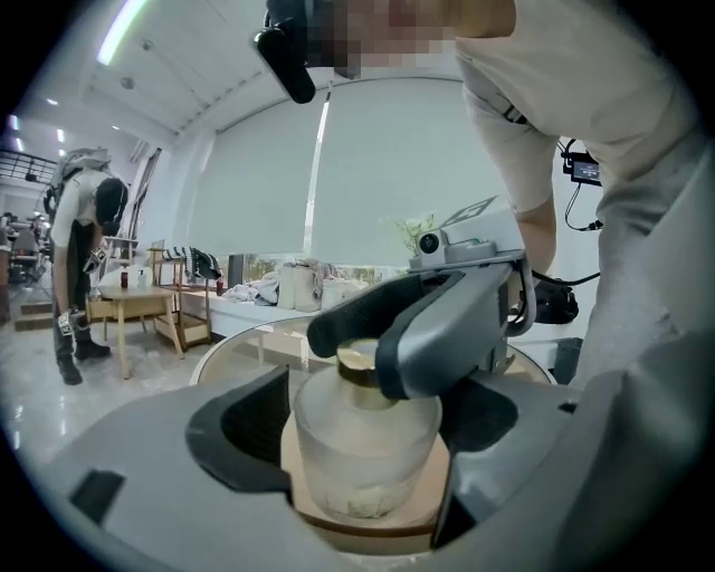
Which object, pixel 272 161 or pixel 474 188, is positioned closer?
pixel 474 188

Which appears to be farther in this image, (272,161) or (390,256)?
(272,161)

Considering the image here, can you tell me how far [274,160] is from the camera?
1.251 meters

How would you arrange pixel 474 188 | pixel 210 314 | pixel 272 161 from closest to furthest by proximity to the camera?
pixel 474 188, pixel 210 314, pixel 272 161

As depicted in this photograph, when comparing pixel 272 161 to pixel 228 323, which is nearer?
pixel 228 323

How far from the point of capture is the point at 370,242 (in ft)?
3.559

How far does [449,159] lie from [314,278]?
49.78 inches

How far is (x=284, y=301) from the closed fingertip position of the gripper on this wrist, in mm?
955

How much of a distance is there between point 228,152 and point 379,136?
5.922 ft

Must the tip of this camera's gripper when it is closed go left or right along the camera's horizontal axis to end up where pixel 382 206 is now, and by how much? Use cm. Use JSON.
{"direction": "right", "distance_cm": 15.3}

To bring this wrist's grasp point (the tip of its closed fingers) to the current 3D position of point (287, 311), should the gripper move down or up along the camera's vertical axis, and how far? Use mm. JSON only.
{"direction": "down", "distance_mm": 109}

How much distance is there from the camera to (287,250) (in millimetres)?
1195

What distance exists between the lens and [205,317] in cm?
110.3

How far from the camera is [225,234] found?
1343 millimetres

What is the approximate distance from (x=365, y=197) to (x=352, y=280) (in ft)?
1.940

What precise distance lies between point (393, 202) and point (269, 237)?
97.7cm

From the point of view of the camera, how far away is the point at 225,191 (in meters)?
1.374

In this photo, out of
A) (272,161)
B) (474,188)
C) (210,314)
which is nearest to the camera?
(474,188)

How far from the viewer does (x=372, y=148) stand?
1081 millimetres

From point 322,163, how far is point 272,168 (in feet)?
1.685

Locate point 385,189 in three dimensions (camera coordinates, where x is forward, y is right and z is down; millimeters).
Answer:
(1064, 188, -649)

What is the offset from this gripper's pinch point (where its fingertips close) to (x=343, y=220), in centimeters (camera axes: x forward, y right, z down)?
(101.0, -11.2, -48.9)

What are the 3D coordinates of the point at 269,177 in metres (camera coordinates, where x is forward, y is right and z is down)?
(1.253, -0.791, -0.950)

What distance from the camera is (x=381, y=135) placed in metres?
1.068

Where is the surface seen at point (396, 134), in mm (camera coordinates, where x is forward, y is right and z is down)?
(1045, 291, -1164)

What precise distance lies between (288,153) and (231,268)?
1168mm

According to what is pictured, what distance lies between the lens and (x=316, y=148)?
1169mm
